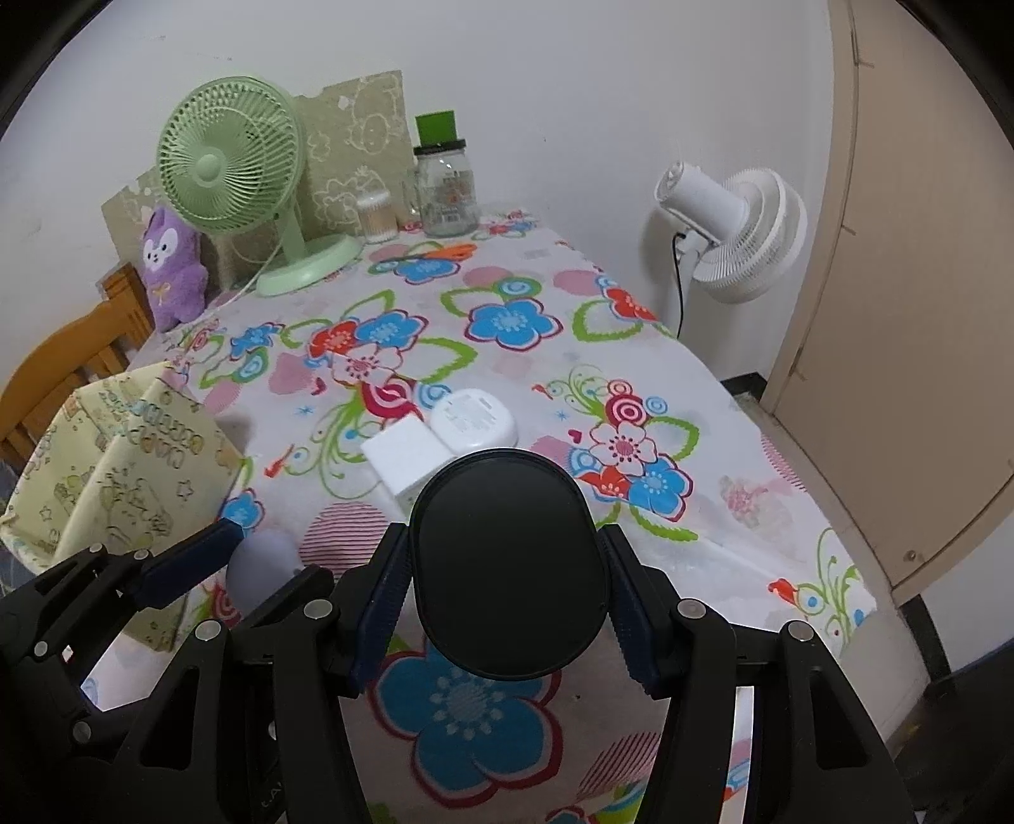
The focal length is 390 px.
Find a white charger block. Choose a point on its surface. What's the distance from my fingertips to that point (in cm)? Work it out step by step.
Where the fingertips would meet: at (507, 541), depth ~ 12.9 cm
White charger block: at (403, 453), depth ~ 20.4 cm
Ahead = object depth - fingertip depth = 20.4 - 12.9 = 7.5 cm
Right of the fingertips ~ -5.5 cm
Down from the fingertips ~ -2.6 cm
Total distance = sqrt(ahead**2 + right**2 + down**2) = sqrt(7.5**2 + (-5.5)**2 + (-2.6)**2) = 9.7 cm
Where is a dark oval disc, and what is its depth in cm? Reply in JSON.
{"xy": [508, 565], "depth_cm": 10.5}
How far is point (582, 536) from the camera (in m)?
0.11
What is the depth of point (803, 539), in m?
0.17
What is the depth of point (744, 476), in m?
0.20
